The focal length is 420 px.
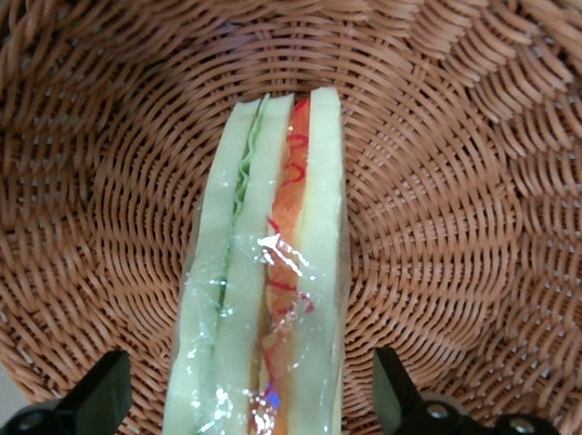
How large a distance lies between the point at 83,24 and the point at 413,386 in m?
0.170

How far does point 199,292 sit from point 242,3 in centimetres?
11.4

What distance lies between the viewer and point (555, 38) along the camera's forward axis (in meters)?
0.129

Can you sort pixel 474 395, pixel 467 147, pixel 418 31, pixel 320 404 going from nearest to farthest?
pixel 320 404, pixel 418 31, pixel 467 147, pixel 474 395

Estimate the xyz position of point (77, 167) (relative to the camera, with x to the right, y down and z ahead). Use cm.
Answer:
(-10.4, -2.5, 20.8)

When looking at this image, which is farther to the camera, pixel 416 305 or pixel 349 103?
pixel 416 305

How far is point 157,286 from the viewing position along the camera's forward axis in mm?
229

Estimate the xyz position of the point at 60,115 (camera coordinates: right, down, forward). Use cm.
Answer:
(-10.1, -4.5, 18.6)

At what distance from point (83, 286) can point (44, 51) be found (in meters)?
0.123

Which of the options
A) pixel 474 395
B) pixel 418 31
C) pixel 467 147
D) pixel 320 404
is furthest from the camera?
pixel 474 395

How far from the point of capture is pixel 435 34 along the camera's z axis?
0.517 ft

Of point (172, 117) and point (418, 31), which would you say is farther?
point (172, 117)

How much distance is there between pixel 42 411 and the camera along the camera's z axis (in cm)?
11.0

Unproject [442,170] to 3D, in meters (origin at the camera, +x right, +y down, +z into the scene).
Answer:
(0.067, -0.021, 0.184)

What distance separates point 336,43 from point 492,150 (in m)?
0.082

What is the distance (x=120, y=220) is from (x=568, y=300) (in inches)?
8.39

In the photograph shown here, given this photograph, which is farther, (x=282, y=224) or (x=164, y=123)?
(x=164, y=123)

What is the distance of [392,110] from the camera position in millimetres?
180

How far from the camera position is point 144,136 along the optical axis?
0.664ft

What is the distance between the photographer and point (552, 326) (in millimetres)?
182

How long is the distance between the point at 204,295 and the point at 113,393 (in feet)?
0.136

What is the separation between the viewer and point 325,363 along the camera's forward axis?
4.95 inches

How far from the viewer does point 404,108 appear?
0.590 ft
